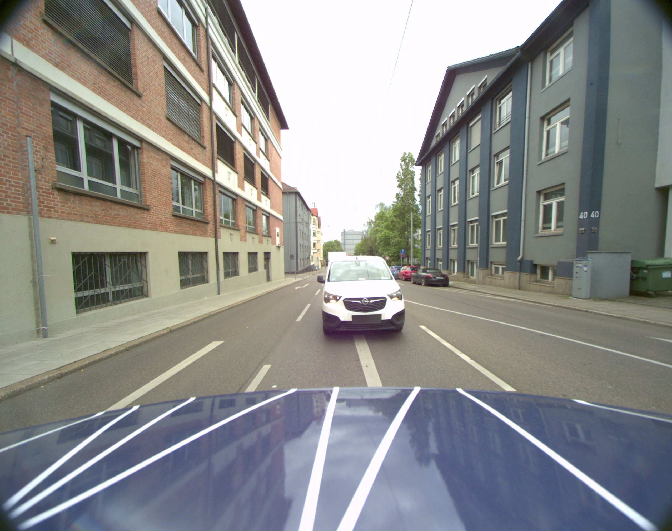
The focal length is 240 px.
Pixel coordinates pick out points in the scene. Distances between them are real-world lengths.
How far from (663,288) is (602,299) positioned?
70.5 inches

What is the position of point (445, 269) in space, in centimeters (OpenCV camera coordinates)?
(1050, 36, 2294)

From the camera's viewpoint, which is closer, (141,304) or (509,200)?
(141,304)

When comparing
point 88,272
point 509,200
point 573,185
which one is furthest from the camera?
point 509,200

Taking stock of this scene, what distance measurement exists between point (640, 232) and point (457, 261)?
11.7 m

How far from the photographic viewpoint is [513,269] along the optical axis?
1404 centimetres

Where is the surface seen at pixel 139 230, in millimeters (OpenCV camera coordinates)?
(-6492, -1140, 7926)

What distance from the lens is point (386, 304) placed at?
4.77m

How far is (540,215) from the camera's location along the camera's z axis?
1255 centimetres

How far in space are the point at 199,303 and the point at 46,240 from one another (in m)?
5.95

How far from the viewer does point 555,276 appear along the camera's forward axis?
11912mm

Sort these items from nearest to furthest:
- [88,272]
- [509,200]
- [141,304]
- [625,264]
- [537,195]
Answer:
[88,272]
[141,304]
[625,264]
[537,195]
[509,200]

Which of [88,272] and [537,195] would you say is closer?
[88,272]

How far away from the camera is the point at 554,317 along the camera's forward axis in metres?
7.67

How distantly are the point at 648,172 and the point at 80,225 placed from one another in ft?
64.7

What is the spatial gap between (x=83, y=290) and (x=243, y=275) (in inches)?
402

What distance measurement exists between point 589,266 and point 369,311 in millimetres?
10463

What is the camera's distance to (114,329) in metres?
6.43

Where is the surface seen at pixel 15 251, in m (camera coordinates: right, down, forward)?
(-6.45, -0.27, 4.85)

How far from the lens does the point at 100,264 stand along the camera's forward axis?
267 inches

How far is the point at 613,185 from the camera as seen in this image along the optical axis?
9753mm

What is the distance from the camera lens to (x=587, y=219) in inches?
388

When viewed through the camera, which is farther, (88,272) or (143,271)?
(143,271)
